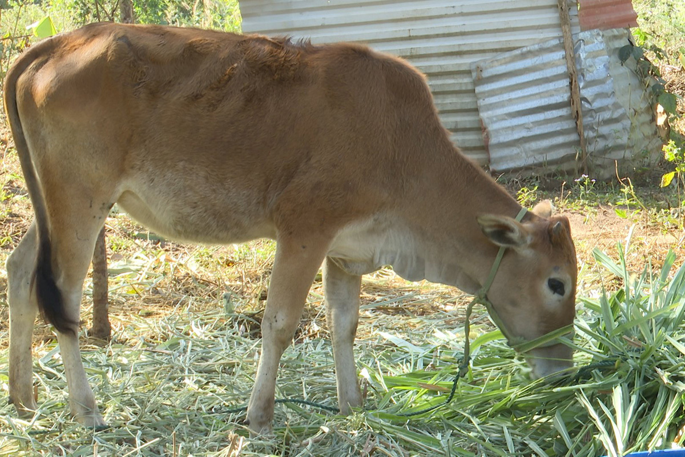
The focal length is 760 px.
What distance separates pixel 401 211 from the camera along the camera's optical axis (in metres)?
4.35

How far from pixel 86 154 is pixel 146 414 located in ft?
4.99

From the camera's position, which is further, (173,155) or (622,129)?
(622,129)

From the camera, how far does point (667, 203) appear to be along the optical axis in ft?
27.6

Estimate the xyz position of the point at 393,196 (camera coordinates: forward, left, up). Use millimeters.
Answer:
(4324, -289, 179)

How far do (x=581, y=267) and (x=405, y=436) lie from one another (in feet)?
9.65

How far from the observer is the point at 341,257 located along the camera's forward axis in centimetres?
454

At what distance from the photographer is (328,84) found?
14.3 ft

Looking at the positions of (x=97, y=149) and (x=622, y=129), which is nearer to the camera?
(x=97, y=149)

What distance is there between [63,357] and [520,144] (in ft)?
21.8

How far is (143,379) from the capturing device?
4918 mm

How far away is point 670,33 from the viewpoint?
1340 cm

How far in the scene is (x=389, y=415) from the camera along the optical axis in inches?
166

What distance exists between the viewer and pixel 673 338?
3.95 m

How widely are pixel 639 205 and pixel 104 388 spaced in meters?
6.04

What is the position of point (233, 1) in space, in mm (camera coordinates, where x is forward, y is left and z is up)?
(13922, 1983, 4126)

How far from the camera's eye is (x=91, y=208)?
169 inches

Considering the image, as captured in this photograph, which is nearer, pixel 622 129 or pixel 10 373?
pixel 10 373

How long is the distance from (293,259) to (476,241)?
104 cm

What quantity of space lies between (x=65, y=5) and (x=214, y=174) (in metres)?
10.00

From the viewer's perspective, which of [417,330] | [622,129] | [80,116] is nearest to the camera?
[80,116]

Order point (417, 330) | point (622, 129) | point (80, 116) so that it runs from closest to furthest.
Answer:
point (80, 116), point (417, 330), point (622, 129)

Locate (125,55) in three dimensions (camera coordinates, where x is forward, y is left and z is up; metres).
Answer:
(4.29, 1.22, 0.97)
